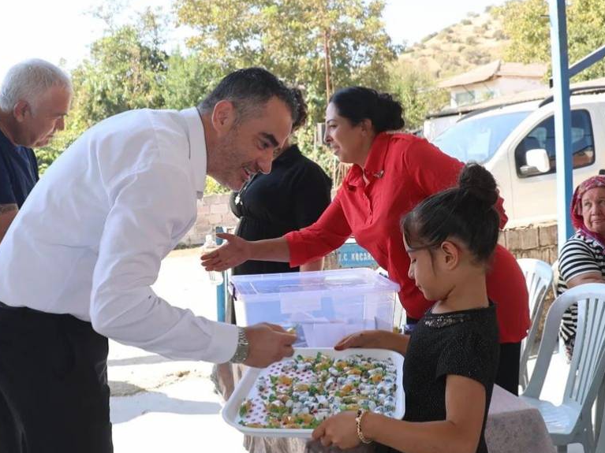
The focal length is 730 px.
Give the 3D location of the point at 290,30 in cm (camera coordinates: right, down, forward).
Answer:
(-30, -491, 1832)

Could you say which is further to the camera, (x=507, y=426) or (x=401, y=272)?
(x=401, y=272)

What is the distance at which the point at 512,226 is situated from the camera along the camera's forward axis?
5.05 m

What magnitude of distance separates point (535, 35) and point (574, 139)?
22.7m

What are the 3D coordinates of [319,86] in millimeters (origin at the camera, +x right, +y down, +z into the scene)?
(404, -3445, 18016)

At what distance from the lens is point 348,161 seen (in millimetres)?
2565

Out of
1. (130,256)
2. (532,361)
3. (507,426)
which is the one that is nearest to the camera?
(130,256)

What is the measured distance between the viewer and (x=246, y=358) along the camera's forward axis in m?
1.61

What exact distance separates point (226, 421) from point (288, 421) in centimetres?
13

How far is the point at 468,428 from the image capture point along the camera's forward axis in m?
1.39

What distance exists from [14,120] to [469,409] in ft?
5.38

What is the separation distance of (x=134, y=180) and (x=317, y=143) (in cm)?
1285

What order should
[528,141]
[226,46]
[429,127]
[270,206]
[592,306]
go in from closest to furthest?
[592,306] < [270,206] < [528,141] < [429,127] < [226,46]

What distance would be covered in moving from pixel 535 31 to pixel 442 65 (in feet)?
101

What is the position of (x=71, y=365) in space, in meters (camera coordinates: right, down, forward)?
(-0.51, 0.31, 1.61)

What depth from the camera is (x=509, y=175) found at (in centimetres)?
626

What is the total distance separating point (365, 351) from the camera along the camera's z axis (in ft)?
6.23

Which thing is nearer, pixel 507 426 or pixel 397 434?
pixel 397 434

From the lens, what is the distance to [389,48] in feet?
62.5

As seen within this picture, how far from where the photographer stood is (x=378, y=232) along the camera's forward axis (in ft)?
7.87

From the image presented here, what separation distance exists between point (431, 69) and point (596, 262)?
54314 mm

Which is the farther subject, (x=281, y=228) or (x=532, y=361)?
(x=532, y=361)

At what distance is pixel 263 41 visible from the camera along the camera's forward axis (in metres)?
18.4
